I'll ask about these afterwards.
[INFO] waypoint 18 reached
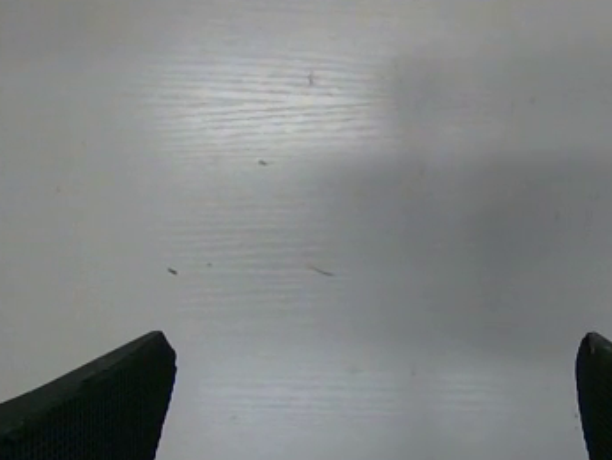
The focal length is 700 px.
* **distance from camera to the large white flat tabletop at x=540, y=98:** 0.31 m
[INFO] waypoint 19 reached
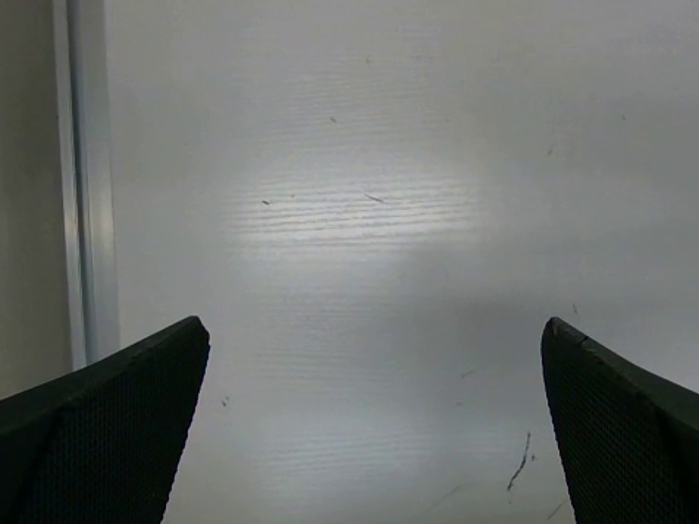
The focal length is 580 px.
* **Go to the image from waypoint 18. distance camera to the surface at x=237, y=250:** 0.34 m
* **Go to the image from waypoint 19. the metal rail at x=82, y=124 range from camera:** 0.40 m
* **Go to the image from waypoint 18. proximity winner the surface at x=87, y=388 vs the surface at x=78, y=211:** the surface at x=87, y=388
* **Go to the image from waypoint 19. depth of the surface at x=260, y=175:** 0.38 m
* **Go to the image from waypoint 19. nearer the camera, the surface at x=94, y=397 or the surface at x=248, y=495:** the surface at x=94, y=397
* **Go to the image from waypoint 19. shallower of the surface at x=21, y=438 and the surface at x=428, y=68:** the surface at x=21, y=438
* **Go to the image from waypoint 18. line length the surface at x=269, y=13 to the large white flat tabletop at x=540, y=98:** 0.13 m
